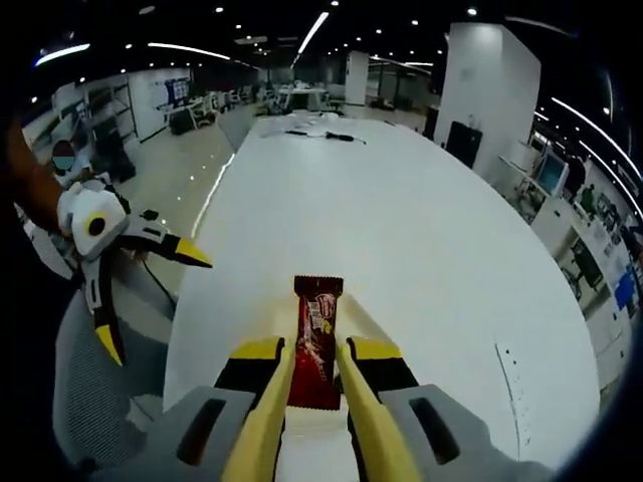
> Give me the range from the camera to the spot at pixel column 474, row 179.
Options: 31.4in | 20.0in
31.4in
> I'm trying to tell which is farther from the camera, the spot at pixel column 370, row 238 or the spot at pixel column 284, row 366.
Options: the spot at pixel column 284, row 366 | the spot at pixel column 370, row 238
the spot at pixel column 370, row 238
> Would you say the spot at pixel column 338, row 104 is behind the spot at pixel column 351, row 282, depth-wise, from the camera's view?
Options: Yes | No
Yes
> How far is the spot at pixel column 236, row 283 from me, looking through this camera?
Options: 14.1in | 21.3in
14.1in
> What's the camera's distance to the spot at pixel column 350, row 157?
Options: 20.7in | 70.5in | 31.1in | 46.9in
31.1in
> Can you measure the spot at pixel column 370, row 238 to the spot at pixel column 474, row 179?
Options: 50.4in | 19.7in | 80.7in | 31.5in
31.5in
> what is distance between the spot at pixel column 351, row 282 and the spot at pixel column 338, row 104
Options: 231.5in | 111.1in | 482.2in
231.5in
